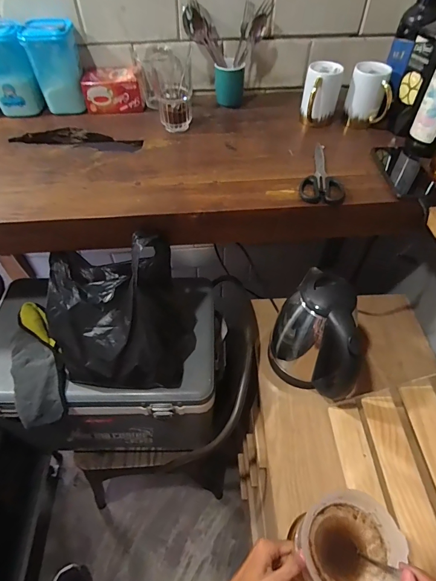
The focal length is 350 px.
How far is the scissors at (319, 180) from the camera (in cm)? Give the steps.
Edge pixels: (318, 144), (318, 203)
Real size across the line of sight ≈ 10.7 cm
Size in the image = 203 - 144 = 59 px
Depth = focal length · real size / size in the image = 350 · 10.7 / 59 = 63.5 cm
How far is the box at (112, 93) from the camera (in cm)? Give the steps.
Edge pixels: (81, 90), (142, 90)
Real size across the line of sight ≈ 13.4 cm
Size in the image = 142 - 81 = 61 px
Depth = focal length · real size / size in the image = 350 · 13.4 / 61 = 76.9 cm
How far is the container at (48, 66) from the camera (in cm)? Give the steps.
Edge pixels: (43, 18), (60, 114)
Real size across the line of sight ≈ 20.5 cm
Size in the image = √((60 - 43)² + (114 - 18)²) = 97 px
Depth = focal length · real size / size in the image = 350 · 20.5 / 97 = 74.0 cm
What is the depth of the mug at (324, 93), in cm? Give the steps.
Edge pixels: (327, 60), (314, 126)
Real size across the line of sight ≈ 13.6 cm
Size in the image = √((327 - 314)² + (126 - 60)²) = 67 px
Depth = focal length · real size / size in the image = 350 · 13.6 / 67 = 71.0 cm
